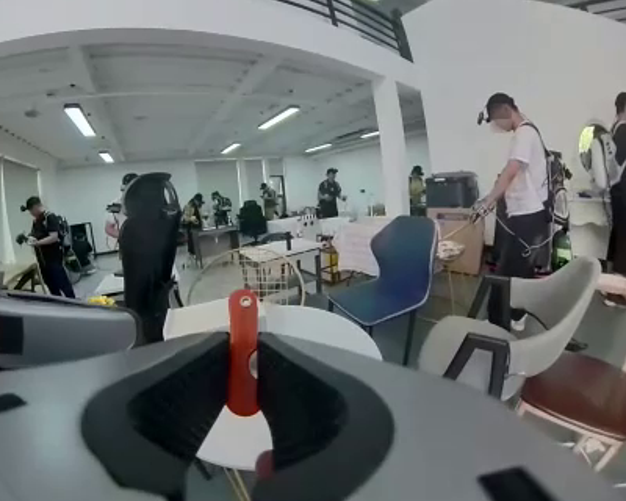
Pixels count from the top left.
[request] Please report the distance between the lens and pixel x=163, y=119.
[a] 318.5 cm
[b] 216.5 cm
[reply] [a]
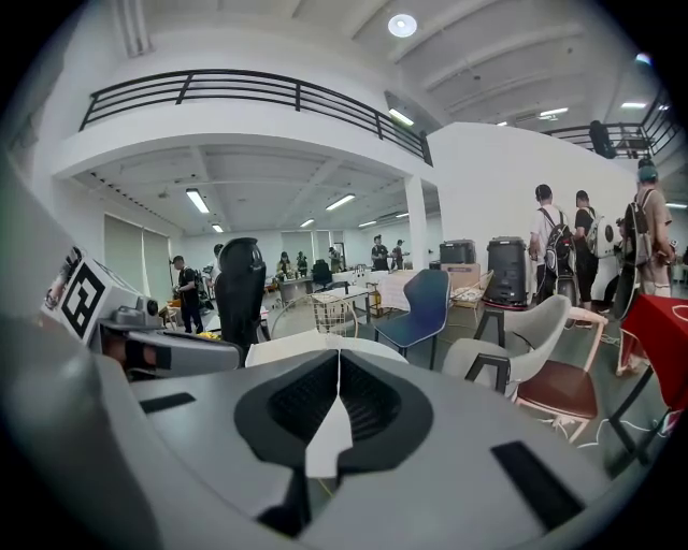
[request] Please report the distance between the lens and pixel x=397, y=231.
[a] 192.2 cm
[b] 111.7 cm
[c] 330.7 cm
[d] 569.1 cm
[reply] [d]
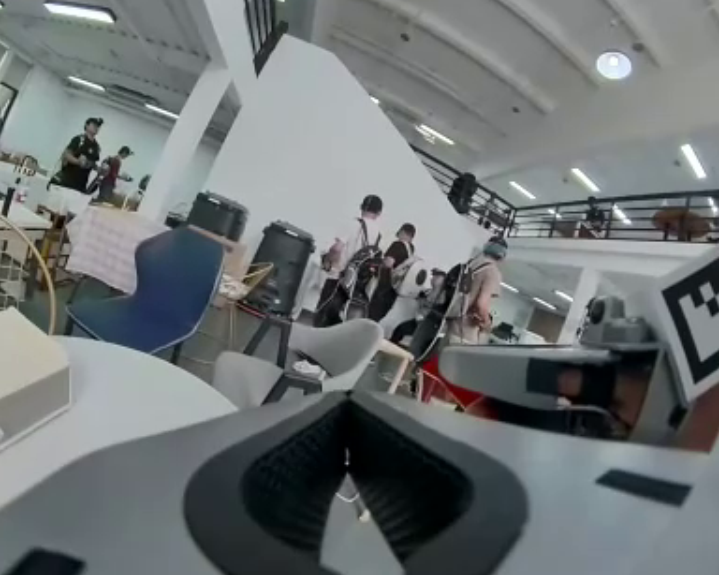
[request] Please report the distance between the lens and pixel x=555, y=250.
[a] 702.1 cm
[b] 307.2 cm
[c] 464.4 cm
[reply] [c]
